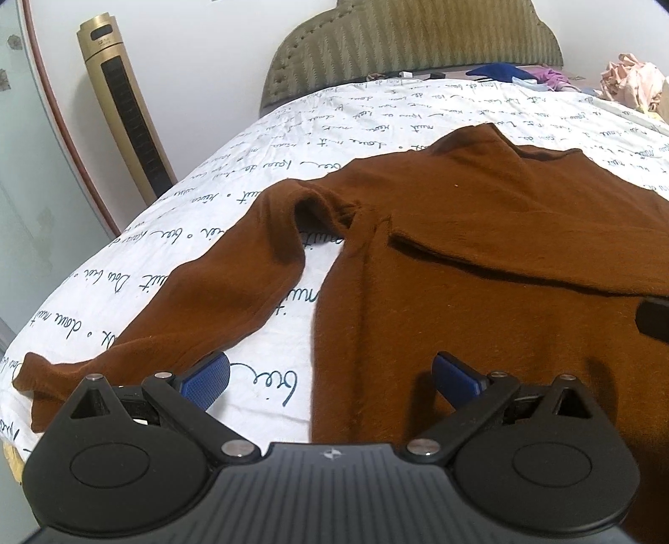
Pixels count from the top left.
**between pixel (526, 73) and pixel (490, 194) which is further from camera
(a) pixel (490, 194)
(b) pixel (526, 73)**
b

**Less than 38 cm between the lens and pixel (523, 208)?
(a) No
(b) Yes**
b

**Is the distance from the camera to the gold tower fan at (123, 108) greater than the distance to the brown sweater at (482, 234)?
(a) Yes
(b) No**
a

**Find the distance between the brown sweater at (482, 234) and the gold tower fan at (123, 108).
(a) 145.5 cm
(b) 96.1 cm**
b

